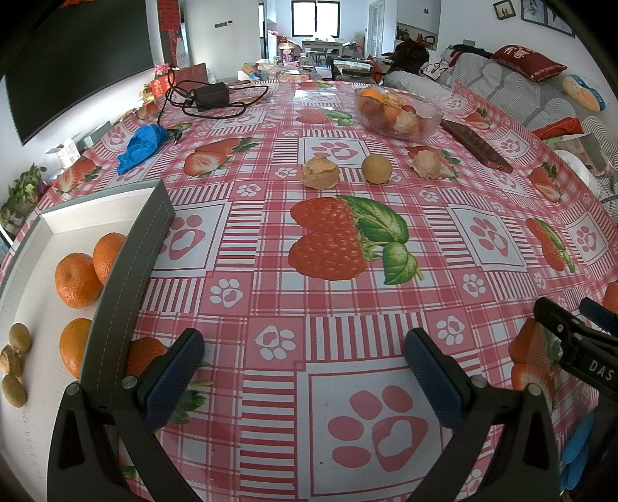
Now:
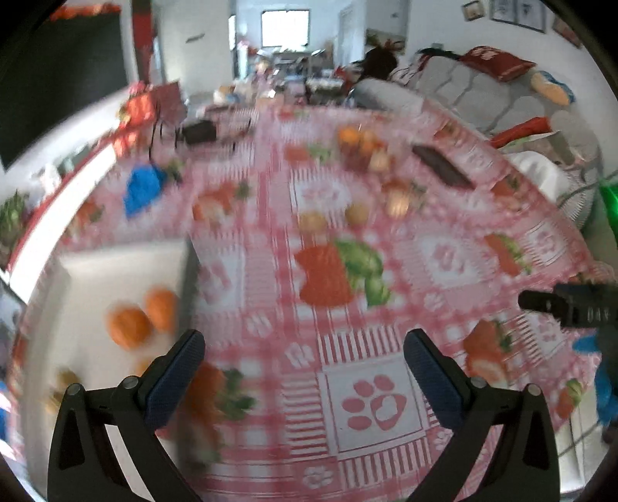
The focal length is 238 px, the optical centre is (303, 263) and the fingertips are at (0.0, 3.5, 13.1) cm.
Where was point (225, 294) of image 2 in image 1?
[193, 251]
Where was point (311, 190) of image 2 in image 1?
[324, 147]
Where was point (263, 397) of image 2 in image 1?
[213, 398]
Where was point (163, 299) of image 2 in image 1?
[115, 249]
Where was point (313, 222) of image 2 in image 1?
[322, 175]
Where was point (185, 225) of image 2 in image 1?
[173, 177]
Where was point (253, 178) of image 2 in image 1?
[259, 134]
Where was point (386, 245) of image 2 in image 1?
[413, 209]
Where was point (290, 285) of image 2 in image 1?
[278, 244]
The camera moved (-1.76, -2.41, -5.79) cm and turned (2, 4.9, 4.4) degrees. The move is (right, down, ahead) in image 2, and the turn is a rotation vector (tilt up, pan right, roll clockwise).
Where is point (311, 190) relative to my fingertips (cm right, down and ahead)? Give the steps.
In image 1: (324, 147)
Lens distortion: too large to triangulate
Depth ~ 29.8 cm
Right of the camera ~ 1.1 cm
Down from the camera ~ -9.5 cm
Offset = (right, down, depth) - fingertips = (1.1, -9.5, 29.8) - (0.0, 3.5, 13.1) = (1.1, -13.0, 16.7) cm
Is that point where the fingertips would close? no
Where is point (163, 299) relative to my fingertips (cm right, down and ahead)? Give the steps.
In image 1: (115, 249)
Lens distortion: too large to triangulate
Depth ~ 15.4 cm
Right of the camera ~ -10.4 cm
Down from the camera ~ 2.7 cm
Offset = (right, down, depth) - fingertips = (-10.4, 2.7, 15.4) - (0.0, 3.5, 13.1) = (-10.4, -0.8, 2.3) cm
Is that point where the fingertips would close? no
